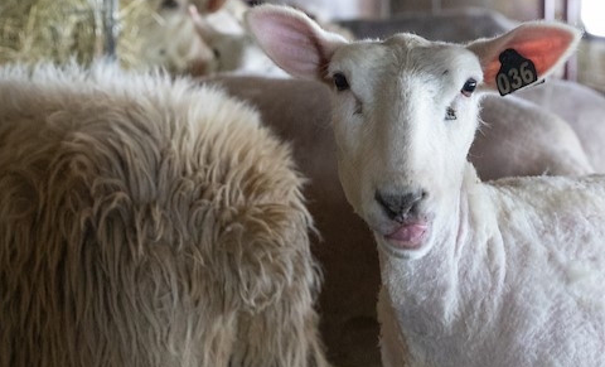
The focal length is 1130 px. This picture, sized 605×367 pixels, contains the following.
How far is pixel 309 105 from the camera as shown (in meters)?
3.79

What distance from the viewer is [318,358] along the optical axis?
9.54 feet

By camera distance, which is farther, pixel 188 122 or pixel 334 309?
pixel 334 309

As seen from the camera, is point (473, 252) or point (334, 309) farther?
point (334, 309)

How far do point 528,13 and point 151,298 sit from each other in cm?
630

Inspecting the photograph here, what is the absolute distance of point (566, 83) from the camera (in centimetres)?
479

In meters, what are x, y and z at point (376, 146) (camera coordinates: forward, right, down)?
(2.24, 0.15, -0.07)

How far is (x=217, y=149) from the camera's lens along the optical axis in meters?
2.82

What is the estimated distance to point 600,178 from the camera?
2747 millimetres

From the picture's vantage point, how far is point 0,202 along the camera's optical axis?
9.24 ft

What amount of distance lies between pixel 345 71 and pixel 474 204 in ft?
1.39

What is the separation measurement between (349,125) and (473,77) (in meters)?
0.28

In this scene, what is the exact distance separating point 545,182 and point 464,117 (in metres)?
0.43

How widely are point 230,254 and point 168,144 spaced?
347 mm

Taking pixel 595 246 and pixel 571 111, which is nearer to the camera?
pixel 595 246

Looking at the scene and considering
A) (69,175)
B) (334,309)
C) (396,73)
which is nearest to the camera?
(396,73)

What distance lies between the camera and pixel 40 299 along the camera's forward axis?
107 inches

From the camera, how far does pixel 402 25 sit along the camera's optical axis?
23.0 ft

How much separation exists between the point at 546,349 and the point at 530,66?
0.61 meters

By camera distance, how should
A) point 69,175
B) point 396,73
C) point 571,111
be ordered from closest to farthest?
point 396,73
point 69,175
point 571,111

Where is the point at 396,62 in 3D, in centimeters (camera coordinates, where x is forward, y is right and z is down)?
(234, 20, -25)

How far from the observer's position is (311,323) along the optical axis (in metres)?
2.88

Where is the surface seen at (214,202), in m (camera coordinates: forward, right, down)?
(2.70, -0.21, 0.04)
